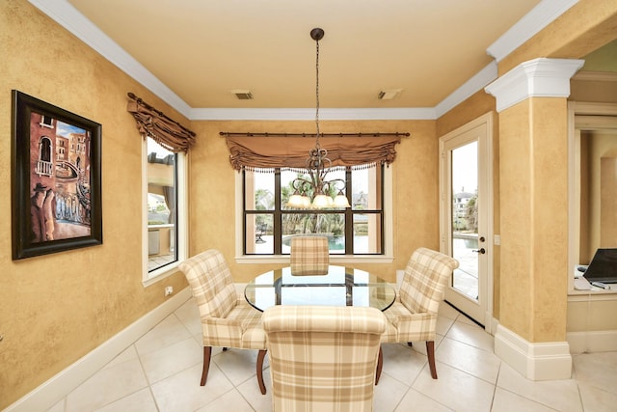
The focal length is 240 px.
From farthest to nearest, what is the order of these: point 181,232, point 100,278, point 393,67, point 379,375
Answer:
point 181,232 > point 393,67 > point 100,278 > point 379,375

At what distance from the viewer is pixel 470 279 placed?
2.88 m

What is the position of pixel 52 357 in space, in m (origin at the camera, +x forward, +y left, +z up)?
(1.65, 1.75, -1.03)

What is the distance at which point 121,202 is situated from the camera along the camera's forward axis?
2.29 m

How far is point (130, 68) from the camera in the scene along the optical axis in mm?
2352

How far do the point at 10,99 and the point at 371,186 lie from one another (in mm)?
3664

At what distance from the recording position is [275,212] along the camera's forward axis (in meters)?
3.74

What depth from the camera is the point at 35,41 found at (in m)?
1.56

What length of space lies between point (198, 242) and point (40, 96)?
236 centimetres

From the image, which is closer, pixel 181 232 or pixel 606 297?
pixel 606 297

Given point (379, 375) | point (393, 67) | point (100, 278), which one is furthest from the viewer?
point (393, 67)

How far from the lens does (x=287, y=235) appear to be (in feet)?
12.4

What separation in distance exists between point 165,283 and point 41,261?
1450 millimetres

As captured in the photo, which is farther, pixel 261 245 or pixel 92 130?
pixel 261 245

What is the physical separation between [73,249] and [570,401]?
366 centimetres

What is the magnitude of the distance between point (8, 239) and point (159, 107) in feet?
6.53

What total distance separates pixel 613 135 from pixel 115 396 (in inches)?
182

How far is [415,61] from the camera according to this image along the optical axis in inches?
93.4

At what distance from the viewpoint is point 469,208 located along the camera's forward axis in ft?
9.62

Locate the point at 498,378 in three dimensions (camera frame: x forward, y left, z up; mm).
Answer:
(1858, -1468, -1330)

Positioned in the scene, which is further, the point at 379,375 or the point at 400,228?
the point at 400,228

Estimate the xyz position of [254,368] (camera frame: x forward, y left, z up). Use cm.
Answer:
(201, 45, -135)

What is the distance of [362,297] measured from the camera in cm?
185
